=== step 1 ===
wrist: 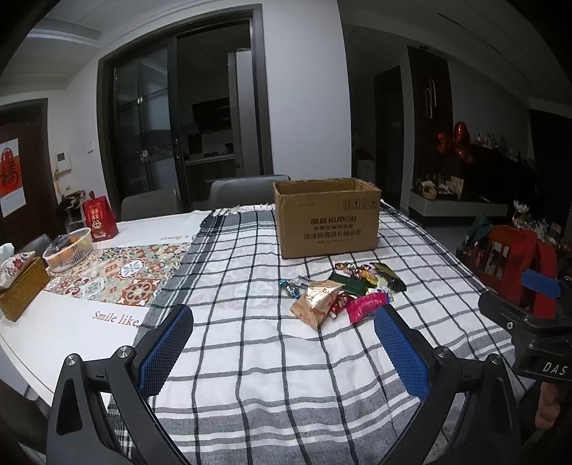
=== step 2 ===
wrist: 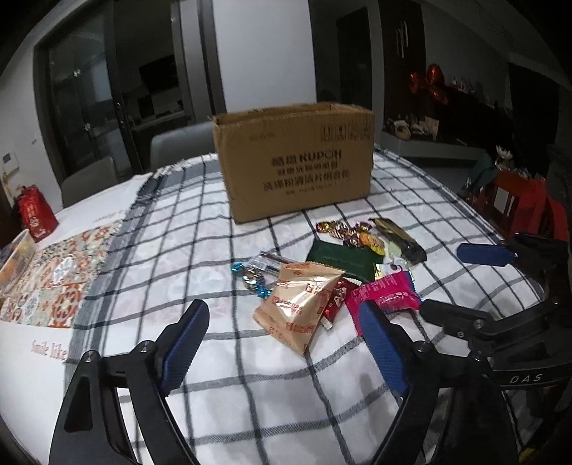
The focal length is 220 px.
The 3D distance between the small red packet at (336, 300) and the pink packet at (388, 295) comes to 0.049 metres.
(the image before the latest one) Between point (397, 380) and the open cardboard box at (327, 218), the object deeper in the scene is the open cardboard box at (327, 218).
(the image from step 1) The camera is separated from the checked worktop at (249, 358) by 0.275 metres.
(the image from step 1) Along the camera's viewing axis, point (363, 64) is 2.518 metres out.
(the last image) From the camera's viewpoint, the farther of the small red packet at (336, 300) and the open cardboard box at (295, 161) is the open cardboard box.
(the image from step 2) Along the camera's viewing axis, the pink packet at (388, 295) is 0.178 metres out.
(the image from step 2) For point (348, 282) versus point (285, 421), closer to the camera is point (285, 421).
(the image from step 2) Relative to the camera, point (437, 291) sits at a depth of 0.206 metres.
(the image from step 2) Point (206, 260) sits 0.280 metres from the camera.
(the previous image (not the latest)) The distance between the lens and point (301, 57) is 1.148 metres.
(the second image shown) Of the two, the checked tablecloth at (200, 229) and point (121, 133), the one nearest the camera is the checked tablecloth at (200, 229).
